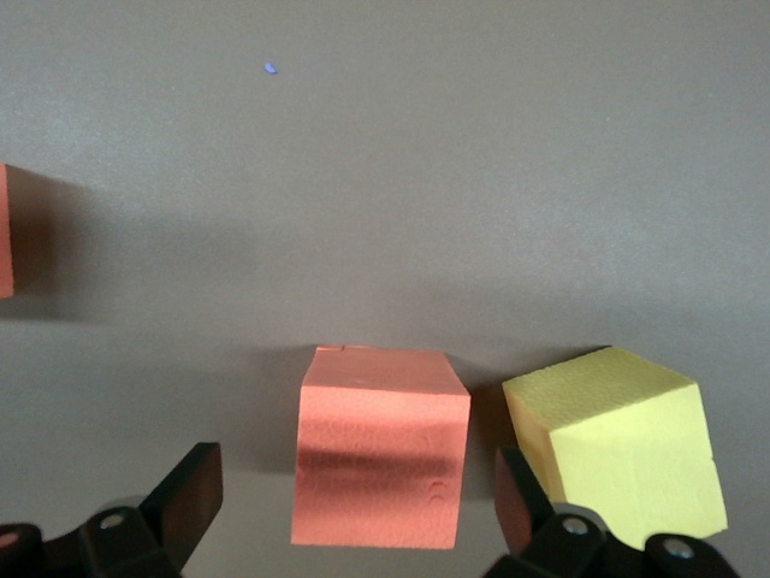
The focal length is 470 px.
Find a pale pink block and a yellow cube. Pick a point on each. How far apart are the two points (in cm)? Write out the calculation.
Pale pink block: pixel (383, 412), depth: about 16.0 cm
Yellow cube: pixel (610, 426), depth: about 16.9 cm
Gap in the image plane: about 8.3 cm
Depth gap = 16.9 - 16.0 = 0.9 cm
Distance = sqrt(gap in the image plane^2 + depth gap^2) = sqrt(8.3^2 + 0.9^2) = 8.3 cm
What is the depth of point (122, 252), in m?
0.209
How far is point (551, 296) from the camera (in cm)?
22.3
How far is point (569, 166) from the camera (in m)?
0.215
